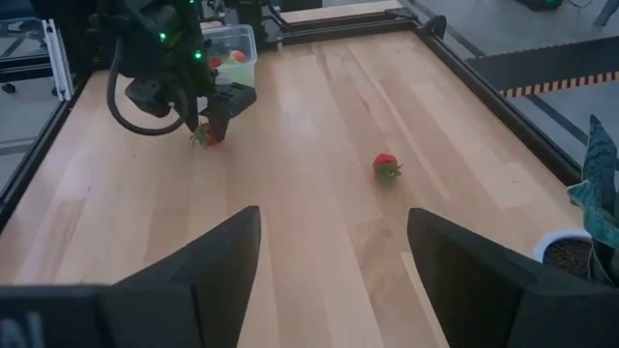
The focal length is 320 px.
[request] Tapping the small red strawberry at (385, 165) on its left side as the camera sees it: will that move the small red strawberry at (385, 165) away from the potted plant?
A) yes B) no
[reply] B
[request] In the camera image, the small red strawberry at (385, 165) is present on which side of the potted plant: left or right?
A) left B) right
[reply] A
